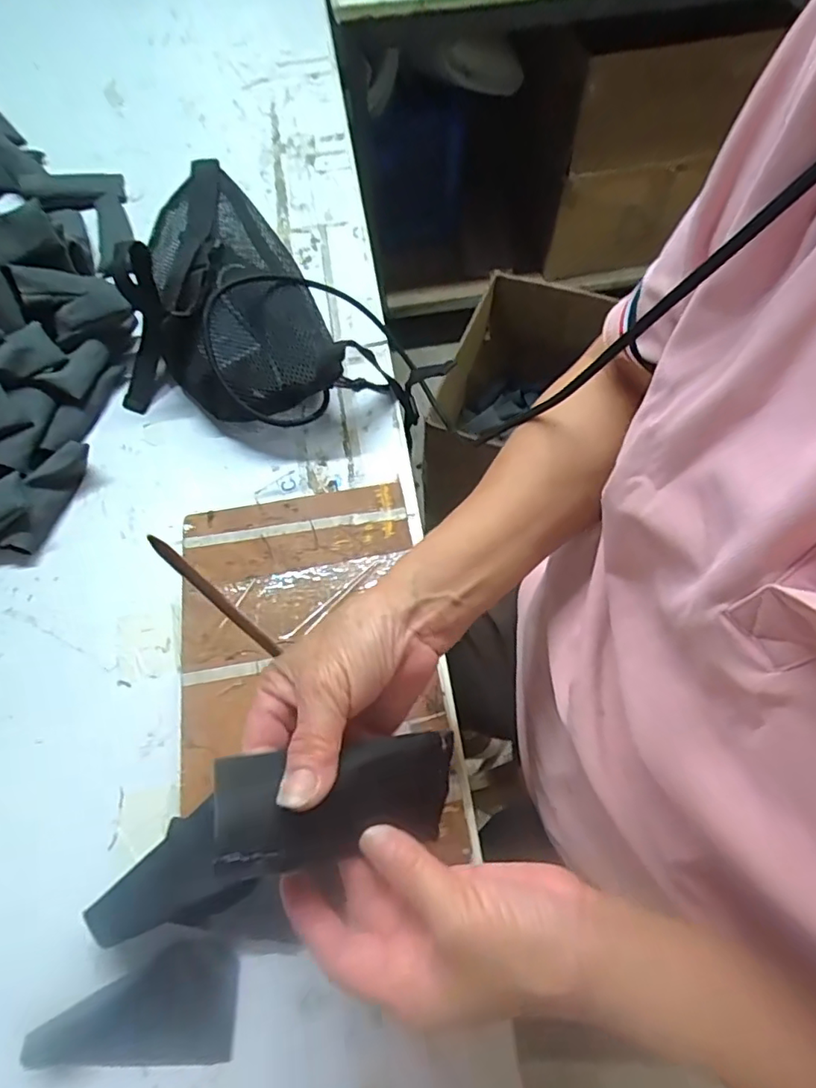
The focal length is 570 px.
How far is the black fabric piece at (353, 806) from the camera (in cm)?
25.2
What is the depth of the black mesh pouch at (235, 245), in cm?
52.2
